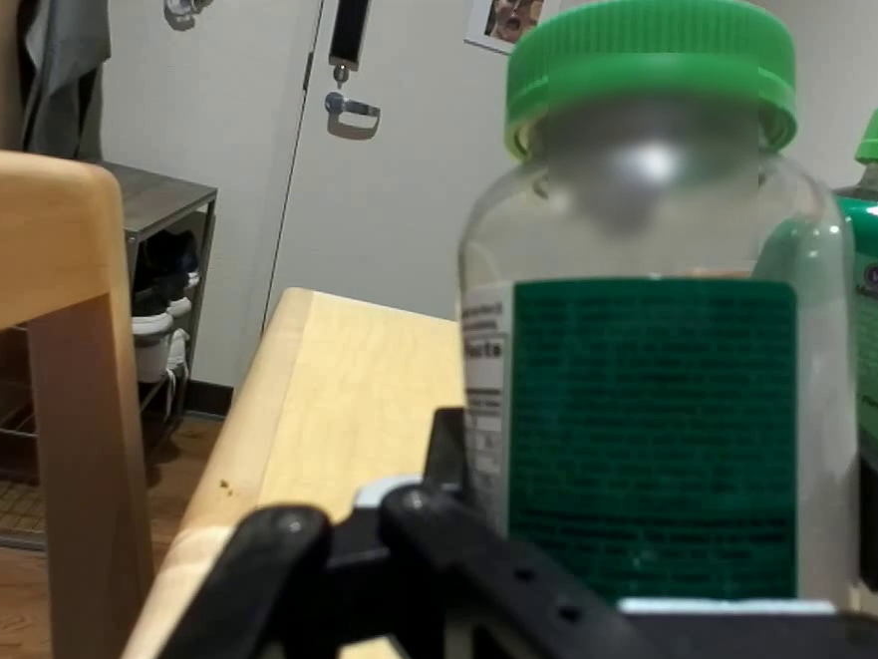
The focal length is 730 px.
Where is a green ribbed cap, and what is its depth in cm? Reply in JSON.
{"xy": [620, 46], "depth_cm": 12.3}
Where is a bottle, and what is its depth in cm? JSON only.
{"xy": [656, 252], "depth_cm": 11.3}
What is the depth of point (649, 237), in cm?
11.3
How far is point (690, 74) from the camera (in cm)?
12.0
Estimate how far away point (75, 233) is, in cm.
29.7
